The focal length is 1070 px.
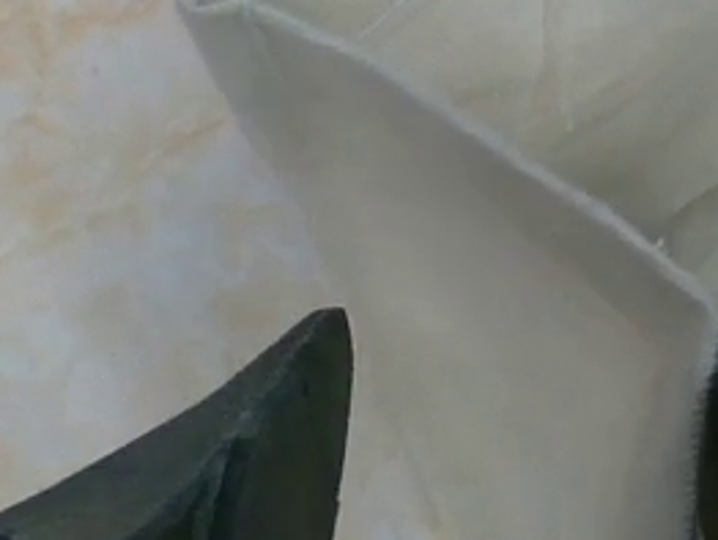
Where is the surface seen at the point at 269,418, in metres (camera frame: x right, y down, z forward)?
(-0.008, 0.014, 0.109)

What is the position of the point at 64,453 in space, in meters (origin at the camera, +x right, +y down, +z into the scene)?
(-0.093, 0.059, 0.365)

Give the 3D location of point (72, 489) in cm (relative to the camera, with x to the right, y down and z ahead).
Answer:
(-2.4, 1.8, 9.5)

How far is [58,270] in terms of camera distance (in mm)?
376

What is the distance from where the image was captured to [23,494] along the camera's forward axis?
363 millimetres

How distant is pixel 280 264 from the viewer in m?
0.372

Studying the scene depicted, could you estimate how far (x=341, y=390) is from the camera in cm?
15.0

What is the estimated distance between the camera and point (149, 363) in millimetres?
369

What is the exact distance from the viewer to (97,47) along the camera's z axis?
39.1 cm

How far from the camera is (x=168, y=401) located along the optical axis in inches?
14.40

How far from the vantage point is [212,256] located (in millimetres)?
374

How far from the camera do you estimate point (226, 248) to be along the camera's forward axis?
0.374m
